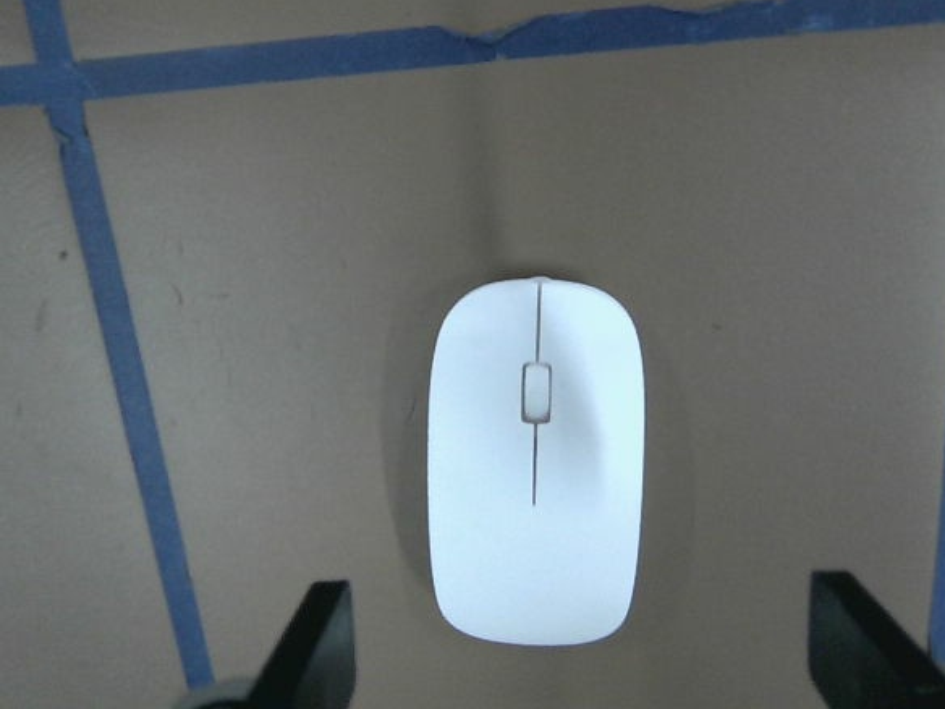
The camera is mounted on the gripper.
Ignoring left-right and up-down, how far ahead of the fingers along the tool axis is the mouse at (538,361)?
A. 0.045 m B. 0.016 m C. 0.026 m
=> A.
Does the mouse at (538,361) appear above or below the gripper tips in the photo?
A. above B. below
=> A.
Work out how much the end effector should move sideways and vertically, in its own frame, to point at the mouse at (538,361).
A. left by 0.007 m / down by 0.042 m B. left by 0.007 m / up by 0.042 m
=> B.
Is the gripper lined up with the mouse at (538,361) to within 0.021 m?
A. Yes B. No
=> B.
